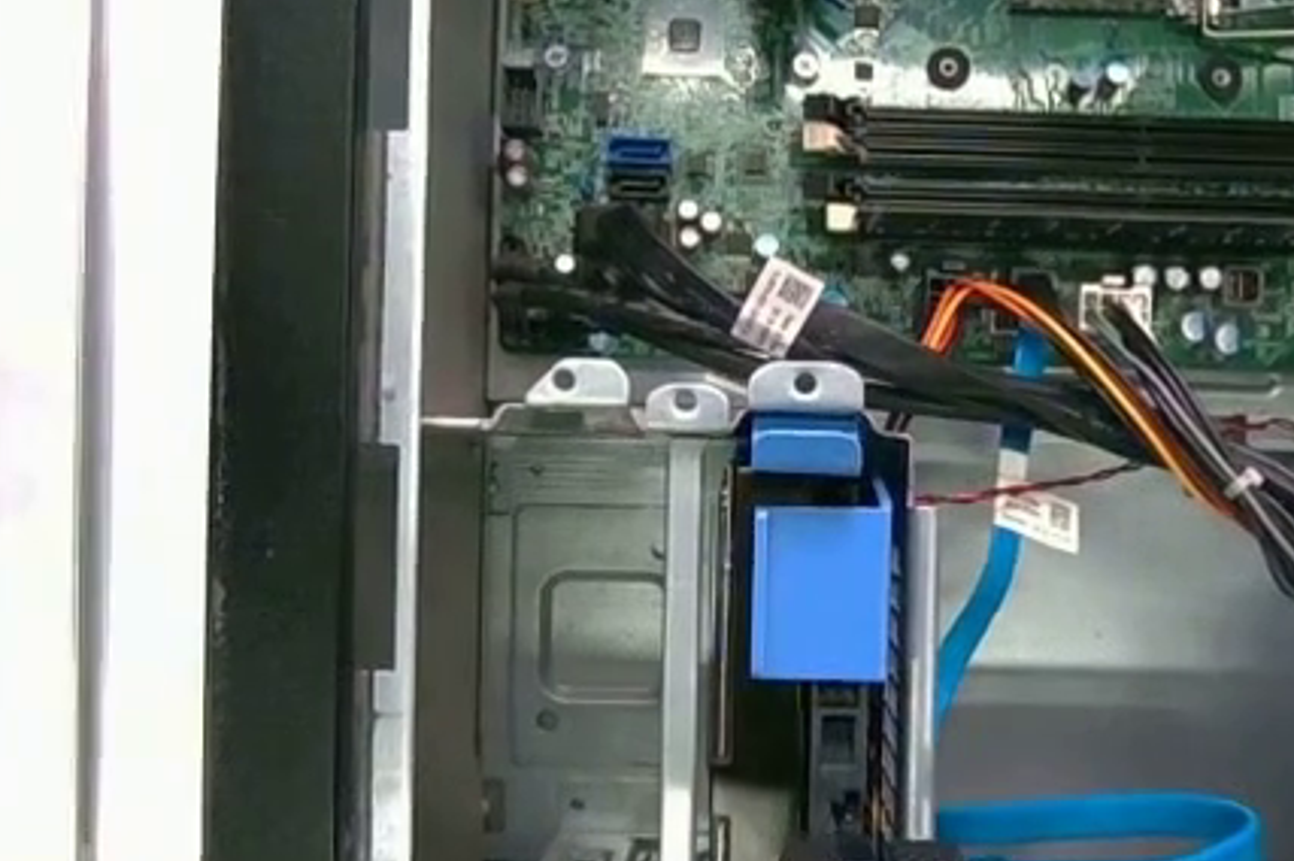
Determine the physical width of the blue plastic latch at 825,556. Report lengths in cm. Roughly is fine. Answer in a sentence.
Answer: To fit around the blue plastic latch at 825,556, the fingers should spread 2 cm.
